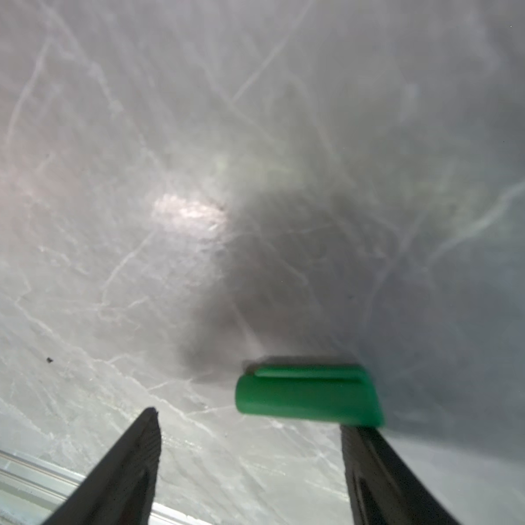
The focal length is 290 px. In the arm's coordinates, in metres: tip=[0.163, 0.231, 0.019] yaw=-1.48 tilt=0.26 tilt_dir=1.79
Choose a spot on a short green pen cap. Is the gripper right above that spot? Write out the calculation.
Short green pen cap: at (309, 395)
Where the gripper would land: (254, 419)
Error right in the picture ≈ 0.016 m
Error up in the picture ≈ 0.015 m
Picture right, in the arm's axes = (cos(yaw), sin(yaw)) = (cos(-1.48), sin(-1.48)) = (0.091, -0.996)
Picture up, in the arm's axes = (-sin(yaw), cos(yaw)) = (0.996, 0.091)
Move = error right × picture right + error up × picture up = 0.016 × (0.091, -0.996) + 0.015 × (0.996, 0.091) = (0.016, -0.015) m
Goal = tip + move = (0.163, 0.231) + (0.016, -0.015) = (0.179, 0.216) m
Length of the move = √(0.016² + (-0.015)²) = 0.022 m
Lined up (within 0.02 m)? 0.022 ≥ 0.02, so no
